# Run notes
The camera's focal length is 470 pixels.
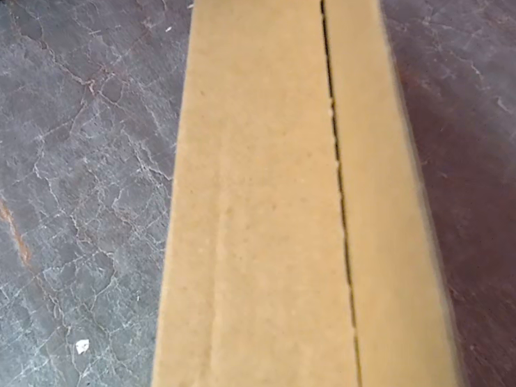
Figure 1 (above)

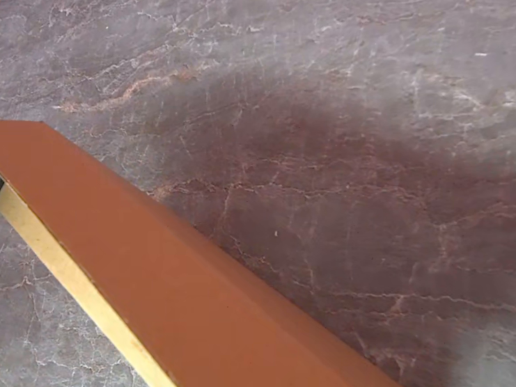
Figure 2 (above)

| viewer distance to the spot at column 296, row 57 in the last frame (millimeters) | 360 |
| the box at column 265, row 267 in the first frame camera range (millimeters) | 97 |
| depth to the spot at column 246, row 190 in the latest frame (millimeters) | 335 |
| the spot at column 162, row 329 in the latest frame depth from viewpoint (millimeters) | 120 |
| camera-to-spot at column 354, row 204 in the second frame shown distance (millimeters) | 296 |
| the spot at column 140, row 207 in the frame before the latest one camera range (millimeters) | 283 |
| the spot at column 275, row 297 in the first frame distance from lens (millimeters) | 93 |
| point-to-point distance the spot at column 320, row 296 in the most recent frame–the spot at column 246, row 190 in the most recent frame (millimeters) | 92 |
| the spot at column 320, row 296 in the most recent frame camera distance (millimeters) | 282 |
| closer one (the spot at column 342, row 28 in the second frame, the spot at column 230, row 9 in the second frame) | spot at column 342, row 28 in the second frame |
